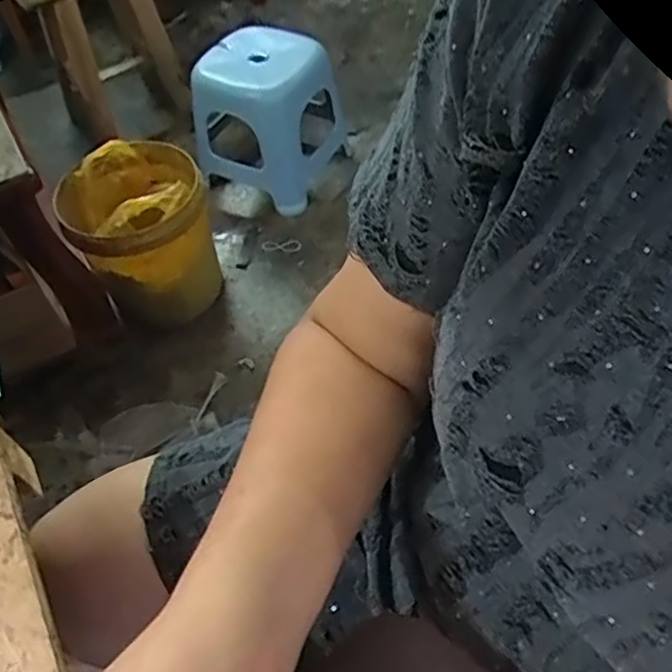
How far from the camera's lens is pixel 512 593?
1.004 feet

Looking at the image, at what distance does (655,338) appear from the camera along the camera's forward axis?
21.3cm

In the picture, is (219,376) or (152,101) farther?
(152,101)

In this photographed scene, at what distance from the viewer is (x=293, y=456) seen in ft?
1.000

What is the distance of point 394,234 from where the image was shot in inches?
12.02

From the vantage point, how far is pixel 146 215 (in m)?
1.131

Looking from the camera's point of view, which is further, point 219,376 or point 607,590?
point 219,376

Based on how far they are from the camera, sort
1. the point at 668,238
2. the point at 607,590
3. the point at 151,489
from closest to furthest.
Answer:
the point at 668,238 → the point at 607,590 → the point at 151,489

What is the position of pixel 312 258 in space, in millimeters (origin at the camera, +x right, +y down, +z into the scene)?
(-54, -176, 1455)

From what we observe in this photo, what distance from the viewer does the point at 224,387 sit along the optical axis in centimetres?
124.8

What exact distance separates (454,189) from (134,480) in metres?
0.413

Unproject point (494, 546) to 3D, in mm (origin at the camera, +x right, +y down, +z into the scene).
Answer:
(74, 98, 296)

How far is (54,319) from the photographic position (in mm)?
1252

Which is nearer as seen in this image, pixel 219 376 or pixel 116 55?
pixel 219 376

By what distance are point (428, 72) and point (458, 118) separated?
3.6 centimetres

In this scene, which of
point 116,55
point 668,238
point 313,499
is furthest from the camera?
point 116,55

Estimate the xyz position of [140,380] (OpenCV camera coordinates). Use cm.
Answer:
(-40.5, 9.2, 132.0)

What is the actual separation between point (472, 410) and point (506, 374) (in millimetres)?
22

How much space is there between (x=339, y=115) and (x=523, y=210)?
1.435 metres

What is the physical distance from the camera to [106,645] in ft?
1.577

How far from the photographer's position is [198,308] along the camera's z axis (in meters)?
1.534

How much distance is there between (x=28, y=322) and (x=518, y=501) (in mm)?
1144

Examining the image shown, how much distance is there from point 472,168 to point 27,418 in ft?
3.745
